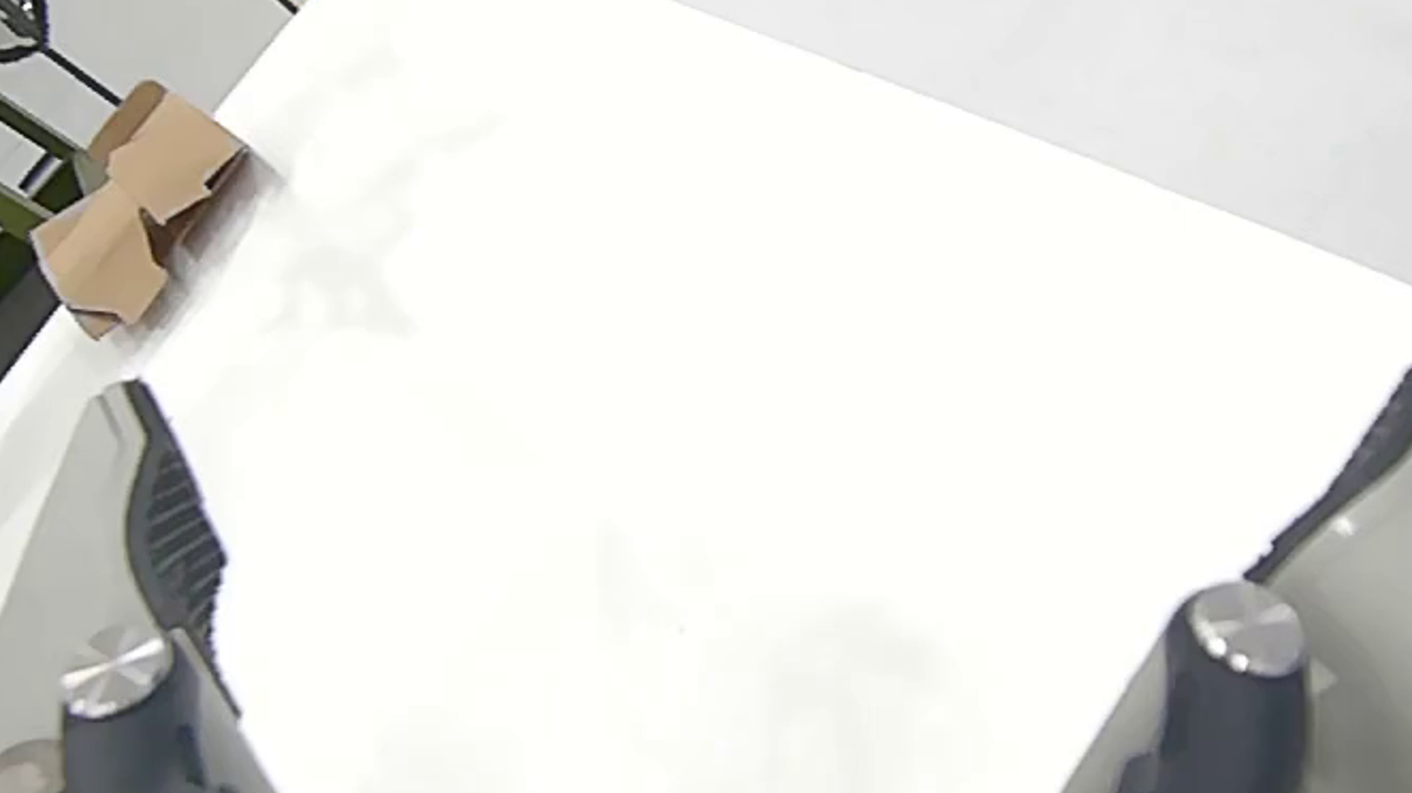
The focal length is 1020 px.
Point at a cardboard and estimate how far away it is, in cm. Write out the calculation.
Pixel: (165, 156)
Edge pixels: (69, 308), (195, 108)
Size in the image = √((195 − 69)² + (308 − 108)²) = 236 px
Real size ≈ 14.9 cm
Depth = focal length × real size / size in the image = 1020 × 14.9 / 236 = 64.4 cm
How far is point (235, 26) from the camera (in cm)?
168.2
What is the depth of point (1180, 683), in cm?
7.2
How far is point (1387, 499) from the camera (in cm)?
7.8
